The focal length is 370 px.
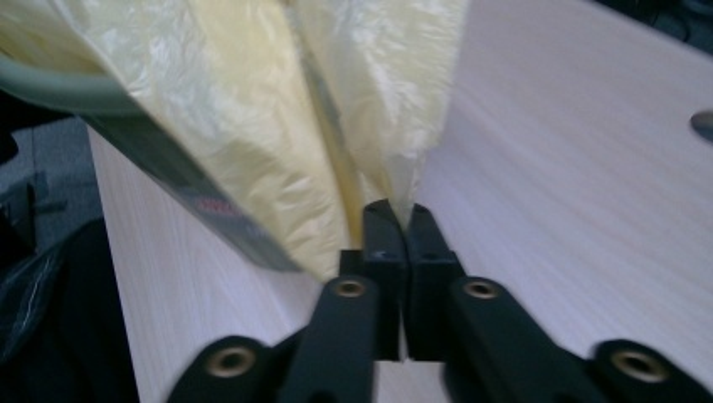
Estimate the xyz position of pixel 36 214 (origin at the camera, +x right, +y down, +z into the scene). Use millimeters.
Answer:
(-1051, 42, 1192)

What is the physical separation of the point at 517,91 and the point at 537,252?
185 mm

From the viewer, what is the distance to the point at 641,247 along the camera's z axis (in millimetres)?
269

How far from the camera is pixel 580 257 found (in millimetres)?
269

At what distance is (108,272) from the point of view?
1.236ft

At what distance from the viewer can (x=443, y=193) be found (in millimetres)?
314

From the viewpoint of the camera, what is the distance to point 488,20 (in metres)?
0.45

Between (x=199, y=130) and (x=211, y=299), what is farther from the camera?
(x=211, y=299)

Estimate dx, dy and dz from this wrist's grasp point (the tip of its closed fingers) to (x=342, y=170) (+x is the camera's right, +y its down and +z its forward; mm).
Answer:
(-14, -19, 30)

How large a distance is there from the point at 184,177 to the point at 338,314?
5.81 inches

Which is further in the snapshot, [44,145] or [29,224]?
[44,145]

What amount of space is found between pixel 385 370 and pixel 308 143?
0.17 meters

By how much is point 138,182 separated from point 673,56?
1.852ft

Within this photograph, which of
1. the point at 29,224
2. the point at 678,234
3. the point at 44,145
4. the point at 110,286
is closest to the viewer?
the point at 678,234

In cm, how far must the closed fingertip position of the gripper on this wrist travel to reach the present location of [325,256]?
2.8

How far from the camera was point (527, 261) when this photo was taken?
0.894 feet

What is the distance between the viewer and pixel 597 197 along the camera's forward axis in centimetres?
29.7

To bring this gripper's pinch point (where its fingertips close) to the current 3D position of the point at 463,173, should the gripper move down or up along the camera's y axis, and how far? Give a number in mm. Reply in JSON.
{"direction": "up", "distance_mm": 31}

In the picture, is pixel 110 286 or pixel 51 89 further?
pixel 110 286

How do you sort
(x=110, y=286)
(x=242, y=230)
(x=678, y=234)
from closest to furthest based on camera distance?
(x=242, y=230) → (x=678, y=234) → (x=110, y=286)

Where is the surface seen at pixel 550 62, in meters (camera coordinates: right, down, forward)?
(0.212, -0.151, 0.396)

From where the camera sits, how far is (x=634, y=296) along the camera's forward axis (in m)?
0.25

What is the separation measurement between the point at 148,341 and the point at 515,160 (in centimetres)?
33.2

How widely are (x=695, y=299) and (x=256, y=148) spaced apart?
0.986ft

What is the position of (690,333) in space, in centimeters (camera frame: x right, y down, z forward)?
(21.5, 8.5, 23.4)

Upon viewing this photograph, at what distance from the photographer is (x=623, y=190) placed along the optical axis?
0.978ft

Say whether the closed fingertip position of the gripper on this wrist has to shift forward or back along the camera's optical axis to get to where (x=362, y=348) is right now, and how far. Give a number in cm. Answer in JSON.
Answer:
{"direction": "back", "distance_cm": 5.7}
